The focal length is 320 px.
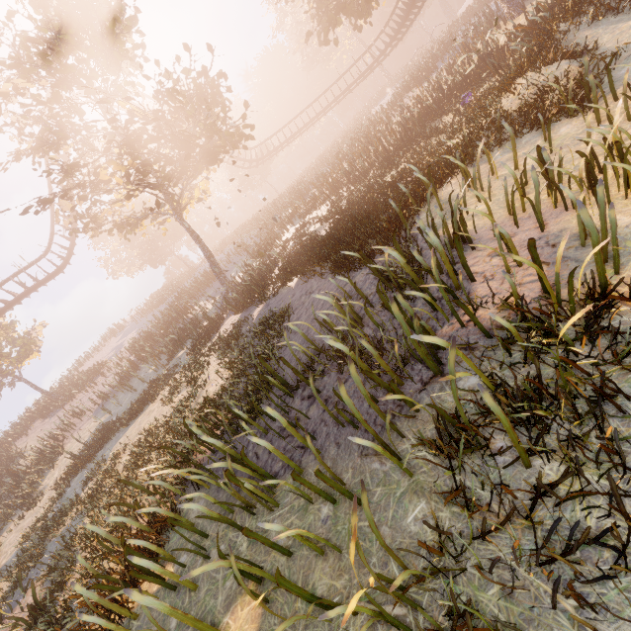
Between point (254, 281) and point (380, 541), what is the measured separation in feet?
51.3

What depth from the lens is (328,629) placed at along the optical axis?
2619 mm

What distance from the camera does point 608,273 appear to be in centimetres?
343

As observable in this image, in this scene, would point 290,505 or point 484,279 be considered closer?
point 290,505

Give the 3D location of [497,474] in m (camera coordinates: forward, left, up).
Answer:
(2.53, -1.46, -1.27)

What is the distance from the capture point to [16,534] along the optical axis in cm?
1413

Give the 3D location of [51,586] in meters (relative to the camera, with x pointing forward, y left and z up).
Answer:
(7.48, 6.24, -6.42)

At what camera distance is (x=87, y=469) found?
43.6 feet

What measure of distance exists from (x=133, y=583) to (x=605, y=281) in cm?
740

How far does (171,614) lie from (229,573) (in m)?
0.85

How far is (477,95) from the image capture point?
1369 centimetres

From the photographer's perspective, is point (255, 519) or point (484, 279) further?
point (484, 279)

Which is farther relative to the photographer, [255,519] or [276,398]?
[276,398]

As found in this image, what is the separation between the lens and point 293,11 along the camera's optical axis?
151 feet

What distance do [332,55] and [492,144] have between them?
195 feet

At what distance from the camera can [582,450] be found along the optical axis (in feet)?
7.14

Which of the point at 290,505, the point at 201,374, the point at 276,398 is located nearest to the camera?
the point at 290,505

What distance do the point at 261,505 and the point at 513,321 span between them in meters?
4.03

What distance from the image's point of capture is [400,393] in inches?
134

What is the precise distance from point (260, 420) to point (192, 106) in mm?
15884

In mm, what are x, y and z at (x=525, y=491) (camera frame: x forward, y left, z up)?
(2210, -1465, -1225)

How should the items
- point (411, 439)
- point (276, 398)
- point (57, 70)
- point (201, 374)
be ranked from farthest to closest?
point (57, 70)
point (201, 374)
point (276, 398)
point (411, 439)

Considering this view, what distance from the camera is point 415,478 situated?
3.01m
